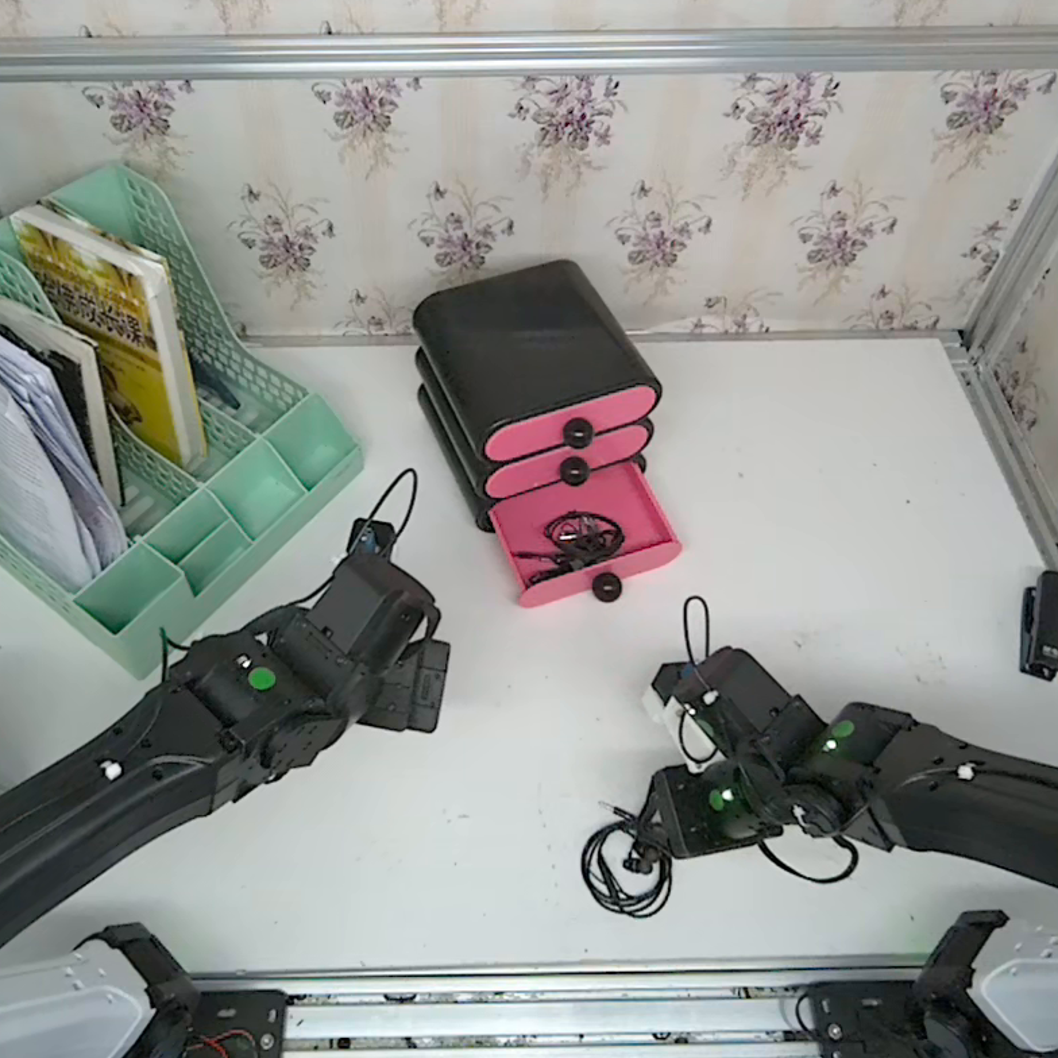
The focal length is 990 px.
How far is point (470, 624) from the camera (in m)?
1.016
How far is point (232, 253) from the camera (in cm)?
117.5
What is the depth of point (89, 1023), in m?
0.586
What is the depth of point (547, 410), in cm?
93.0
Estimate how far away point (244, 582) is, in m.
1.002
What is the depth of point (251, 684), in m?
0.557
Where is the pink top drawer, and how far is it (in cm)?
(522, 440), 92.9 cm
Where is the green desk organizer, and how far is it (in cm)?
(89, 400), 95.2 cm
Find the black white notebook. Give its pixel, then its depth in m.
(73, 360), 0.918 m
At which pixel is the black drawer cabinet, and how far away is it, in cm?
(497, 347), 99.7 cm
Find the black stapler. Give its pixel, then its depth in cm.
(1046, 603), 95.6 cm
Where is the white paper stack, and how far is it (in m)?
(27, 466), 0.862 m
